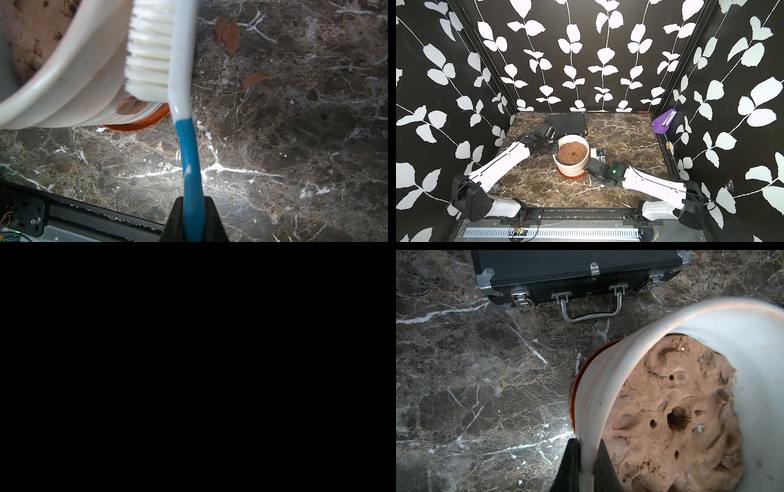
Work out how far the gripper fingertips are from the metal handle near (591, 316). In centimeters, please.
19.5 cm
